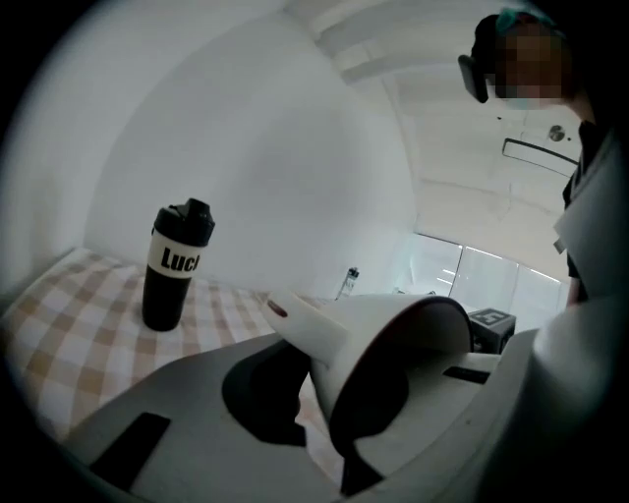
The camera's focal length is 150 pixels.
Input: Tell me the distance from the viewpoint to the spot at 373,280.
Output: About 152.4 centimetres.
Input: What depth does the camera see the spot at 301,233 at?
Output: About 64.5 centimetres.
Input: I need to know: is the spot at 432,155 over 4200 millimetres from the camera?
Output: No.
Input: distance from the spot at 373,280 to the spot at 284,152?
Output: About 146.1 centimetres.
